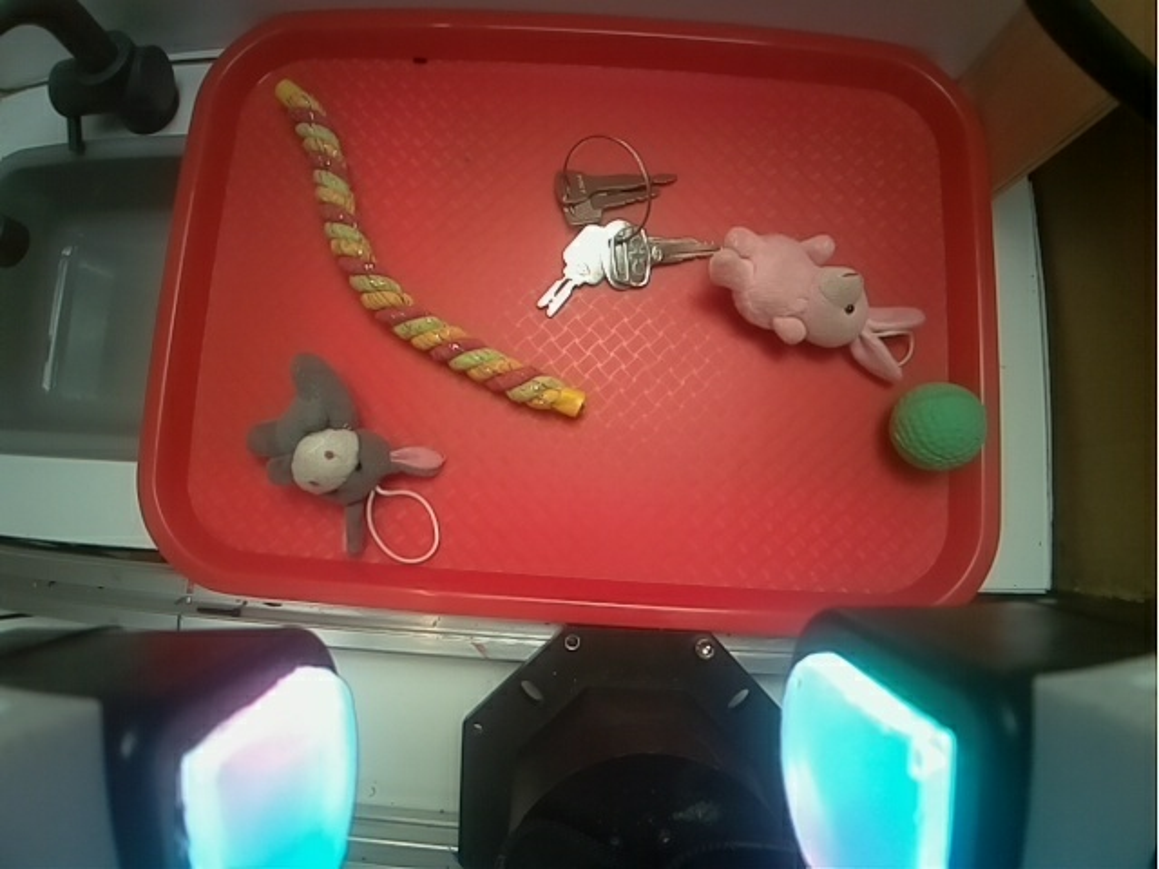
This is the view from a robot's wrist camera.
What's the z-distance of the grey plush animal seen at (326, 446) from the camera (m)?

0.257 m

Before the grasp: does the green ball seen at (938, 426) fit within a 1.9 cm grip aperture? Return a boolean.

false

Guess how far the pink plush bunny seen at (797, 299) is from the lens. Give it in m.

0.271 m

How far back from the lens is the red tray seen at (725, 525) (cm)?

28.7 cm

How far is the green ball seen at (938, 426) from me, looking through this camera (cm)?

26.4 cm

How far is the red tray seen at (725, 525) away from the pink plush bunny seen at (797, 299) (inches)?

4.4 in

